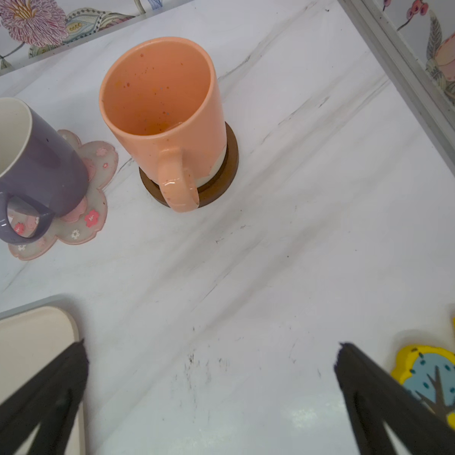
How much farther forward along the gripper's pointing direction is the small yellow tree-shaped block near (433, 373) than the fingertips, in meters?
approx. 0.05 meters
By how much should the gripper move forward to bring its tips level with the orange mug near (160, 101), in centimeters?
approx. 20 centimeters
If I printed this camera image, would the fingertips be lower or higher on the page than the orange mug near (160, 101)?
lower
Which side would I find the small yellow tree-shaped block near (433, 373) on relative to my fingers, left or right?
right
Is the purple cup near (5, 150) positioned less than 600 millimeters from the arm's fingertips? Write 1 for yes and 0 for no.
1
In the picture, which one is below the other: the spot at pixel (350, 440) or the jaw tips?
the spot at pixel (350, 440)
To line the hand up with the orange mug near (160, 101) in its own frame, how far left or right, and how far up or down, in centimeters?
left: 4 centimeters; up: 7 centimeters
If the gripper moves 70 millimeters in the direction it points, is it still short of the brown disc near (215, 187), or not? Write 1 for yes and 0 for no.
1
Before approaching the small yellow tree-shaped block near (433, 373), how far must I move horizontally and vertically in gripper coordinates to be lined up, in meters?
right: 0.15 meters; down: 0.08 meters
